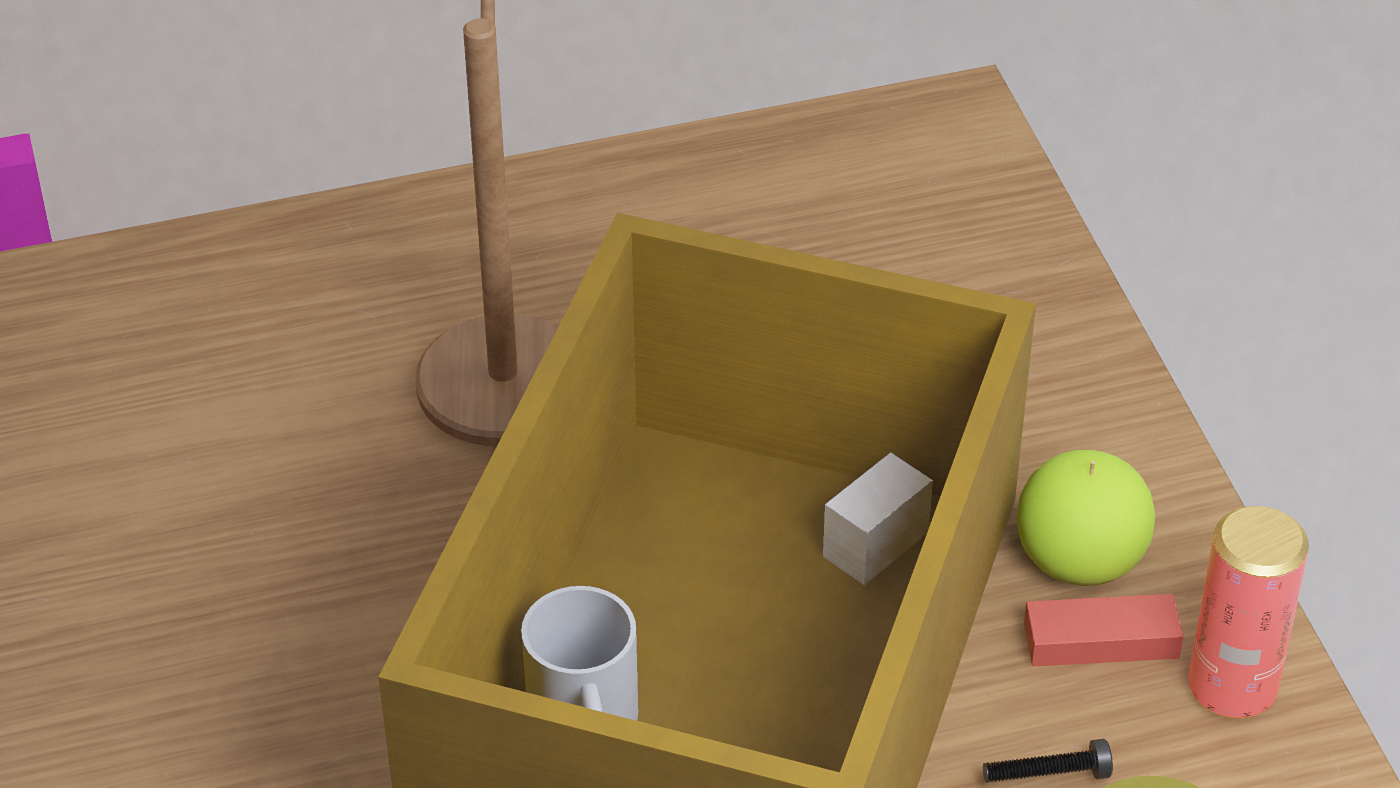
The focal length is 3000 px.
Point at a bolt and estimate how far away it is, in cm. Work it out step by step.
Pixel: (1054, 764)
Edges: (983, 773), (1111, 757)
Size in the image = sqrt((1111 - 983)^2 + (773 - 757)^2) = 129 px
True size ≈ 7.4 cm
Depth = focal length * true size / size in the image = 3000 * 7.4 / 129 = 172.1 cm
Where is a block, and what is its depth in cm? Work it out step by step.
Pixel: (877, 518)
Edges: (827, 559), (926, 477)
Size in the image = sqrt((926 - 827)^2 + (559 - 477)^2) = 129 px
True size ≈ 7.9 cm
Depth = focal length * true size / size in the image = 3000 * 7.9 / 129 = 183.7 cm
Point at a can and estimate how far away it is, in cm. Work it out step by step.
Pixel: (1247, 611)
Edges: (1201, 603), (1292, 621)
Size in the image = sqrt((1292 - 1201)^2 + (621 - 603)^2) = 93 px
True size ≈ 5.2 cm
Depth = focal length * true size / size in the image = 3000 * 5.2 / 93 = 167.7 cm
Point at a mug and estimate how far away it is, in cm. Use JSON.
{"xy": [582, 643], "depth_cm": 175.9}
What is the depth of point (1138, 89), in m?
3.382
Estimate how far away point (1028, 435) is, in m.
1.919
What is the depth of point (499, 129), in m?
1.790
